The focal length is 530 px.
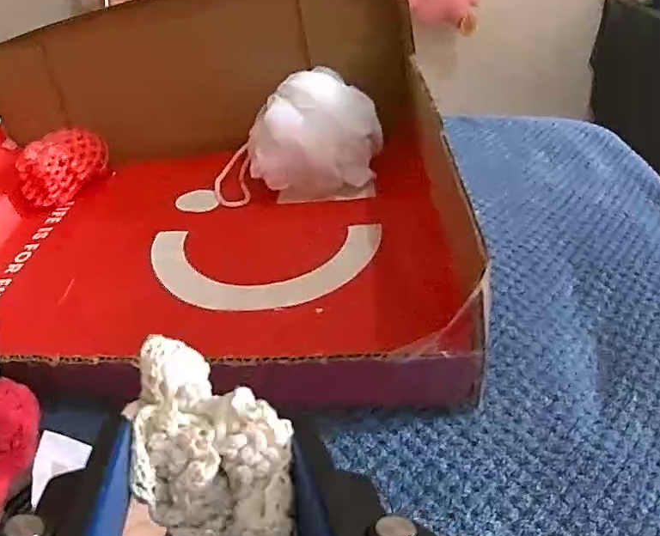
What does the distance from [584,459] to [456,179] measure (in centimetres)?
11.8

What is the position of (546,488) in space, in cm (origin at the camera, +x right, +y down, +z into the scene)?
(8.3, 7.6, 16.9)

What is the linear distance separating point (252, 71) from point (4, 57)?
213mm

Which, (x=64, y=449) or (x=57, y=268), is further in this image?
(x=57, y=268)

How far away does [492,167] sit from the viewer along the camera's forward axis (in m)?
0.363

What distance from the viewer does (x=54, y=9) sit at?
3.523 ft

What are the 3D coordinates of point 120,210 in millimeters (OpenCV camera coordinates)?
(-147, -43, 351)

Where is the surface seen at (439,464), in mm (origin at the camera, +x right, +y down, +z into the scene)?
(43, 71, 183)

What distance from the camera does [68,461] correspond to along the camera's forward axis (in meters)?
0.169

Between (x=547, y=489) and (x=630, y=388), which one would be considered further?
(x=630, y=388)

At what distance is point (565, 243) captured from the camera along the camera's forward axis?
286 mm

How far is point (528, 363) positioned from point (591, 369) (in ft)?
0.102

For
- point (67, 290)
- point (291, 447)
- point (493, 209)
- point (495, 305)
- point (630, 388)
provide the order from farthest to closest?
point (493, 209), point (67, 290), point (495, 305), point (630, 388), point (291, 447)

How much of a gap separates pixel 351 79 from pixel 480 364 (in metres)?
0.261

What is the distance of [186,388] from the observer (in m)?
0.118

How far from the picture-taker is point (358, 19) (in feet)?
1.133

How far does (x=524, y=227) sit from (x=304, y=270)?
0.444ft

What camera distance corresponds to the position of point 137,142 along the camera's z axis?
40.6 cm

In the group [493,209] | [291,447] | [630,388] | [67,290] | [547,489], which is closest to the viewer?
[291,447]

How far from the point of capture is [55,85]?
0.374 metres

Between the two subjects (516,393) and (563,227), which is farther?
(563,227)

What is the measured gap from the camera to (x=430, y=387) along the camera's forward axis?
0.186 meters

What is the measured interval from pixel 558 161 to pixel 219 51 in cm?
26.6
